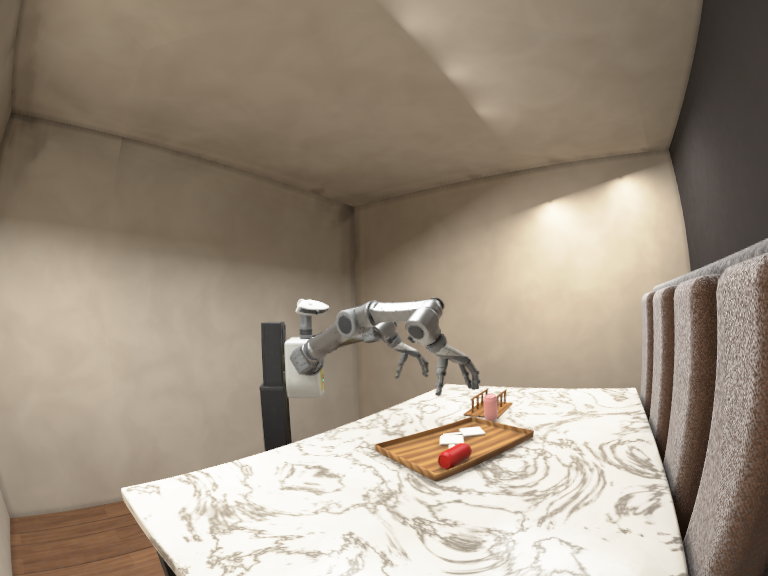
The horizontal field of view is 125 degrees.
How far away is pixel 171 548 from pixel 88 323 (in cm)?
177.9

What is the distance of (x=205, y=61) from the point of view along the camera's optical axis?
4.268ft

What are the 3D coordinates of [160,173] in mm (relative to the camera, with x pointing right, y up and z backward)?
(-1577, 808, -2050)

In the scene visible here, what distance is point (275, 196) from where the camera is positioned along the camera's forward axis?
9.646 feet

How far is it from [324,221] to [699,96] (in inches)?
128.36

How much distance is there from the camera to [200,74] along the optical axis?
1389 millimetres

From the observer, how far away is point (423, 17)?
3.812 ft

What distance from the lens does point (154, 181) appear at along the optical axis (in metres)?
2.014

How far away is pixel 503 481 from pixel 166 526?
0.904 meters

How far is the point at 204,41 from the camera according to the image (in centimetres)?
116.3

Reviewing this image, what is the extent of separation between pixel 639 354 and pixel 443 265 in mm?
1880

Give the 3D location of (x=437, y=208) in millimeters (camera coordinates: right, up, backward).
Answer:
(506, 752, -3251)

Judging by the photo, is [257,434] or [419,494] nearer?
[419,494]

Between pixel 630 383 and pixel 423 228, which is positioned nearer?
pixel 630 383

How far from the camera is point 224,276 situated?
98.09 inches

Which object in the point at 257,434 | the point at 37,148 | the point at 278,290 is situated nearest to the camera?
the point at 37,148

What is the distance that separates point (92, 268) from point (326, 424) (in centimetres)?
249.8

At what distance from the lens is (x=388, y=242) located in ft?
11.668

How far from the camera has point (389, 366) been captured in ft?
11.394

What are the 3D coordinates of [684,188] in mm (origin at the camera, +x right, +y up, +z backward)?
(2184, 723, -1831)

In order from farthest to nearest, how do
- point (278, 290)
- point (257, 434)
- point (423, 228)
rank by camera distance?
point (423, 228)
point (278, 290)
point (257, 434)

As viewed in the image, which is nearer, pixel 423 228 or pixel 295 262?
pixel 295 262

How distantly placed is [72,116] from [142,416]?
6.524ft
